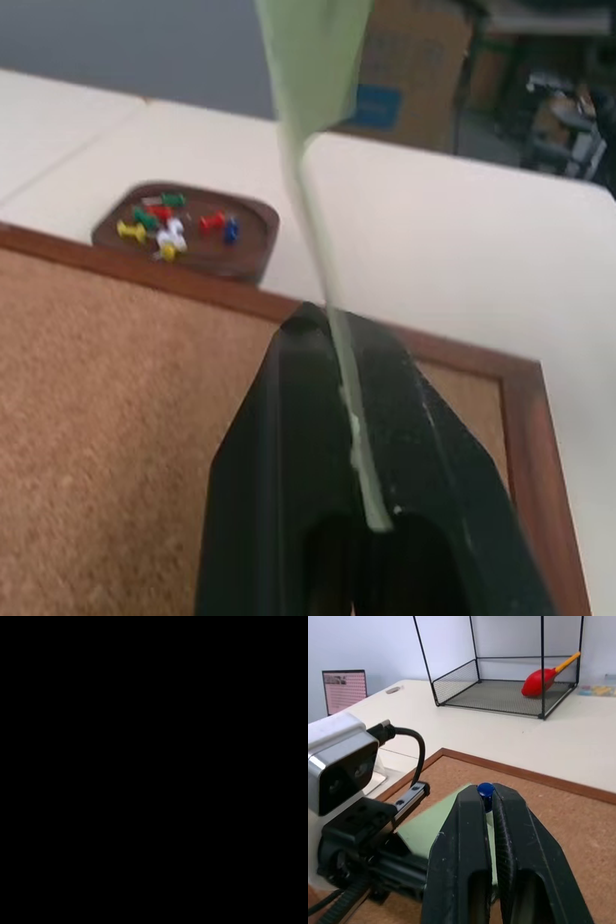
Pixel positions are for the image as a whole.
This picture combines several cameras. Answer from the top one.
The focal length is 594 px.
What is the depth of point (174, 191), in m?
0.34
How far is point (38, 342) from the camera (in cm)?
21.9
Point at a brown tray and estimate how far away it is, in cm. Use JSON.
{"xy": [232, 261], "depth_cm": 29.0}
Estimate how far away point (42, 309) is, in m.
0.24
